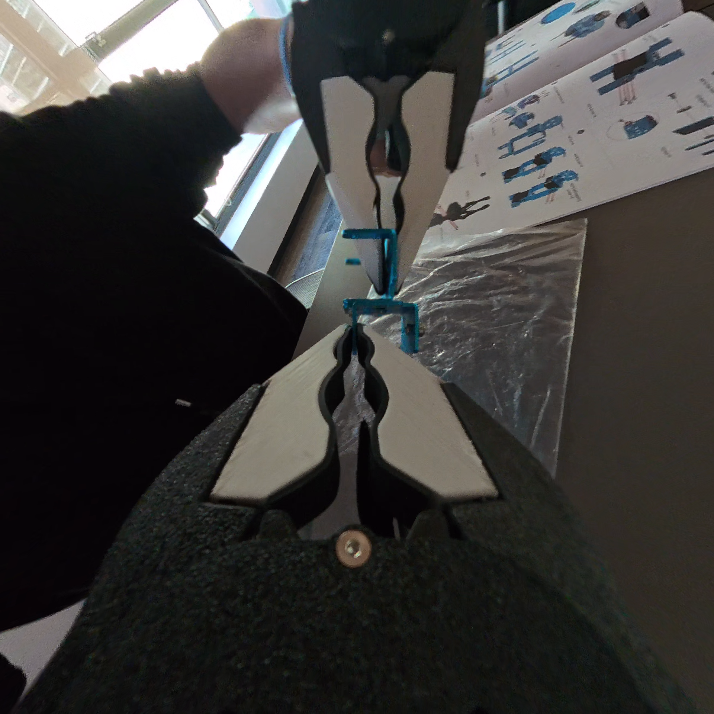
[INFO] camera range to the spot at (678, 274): 185 millimeters.
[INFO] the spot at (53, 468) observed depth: 225 millimeters.
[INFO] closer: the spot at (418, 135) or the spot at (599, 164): The spot at (418, 135).
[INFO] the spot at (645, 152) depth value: 237 millimeters.
